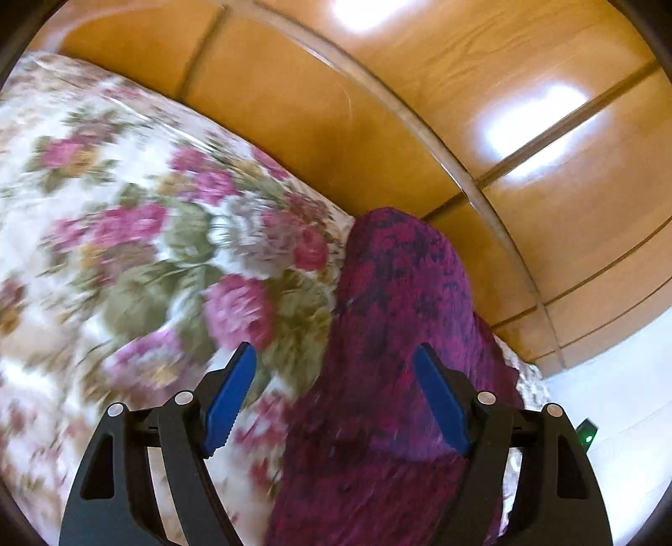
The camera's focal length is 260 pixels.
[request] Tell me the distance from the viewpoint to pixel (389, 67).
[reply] About 20.9cm from the camera.
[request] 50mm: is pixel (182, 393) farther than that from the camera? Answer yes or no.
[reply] Yes.
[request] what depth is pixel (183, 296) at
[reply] 14.4cm, roughly.
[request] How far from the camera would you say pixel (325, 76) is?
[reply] Maybe 22.7cm.
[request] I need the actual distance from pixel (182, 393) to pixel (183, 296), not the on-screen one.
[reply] Estimated: 9.1cm.
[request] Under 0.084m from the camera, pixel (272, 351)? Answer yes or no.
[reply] No.
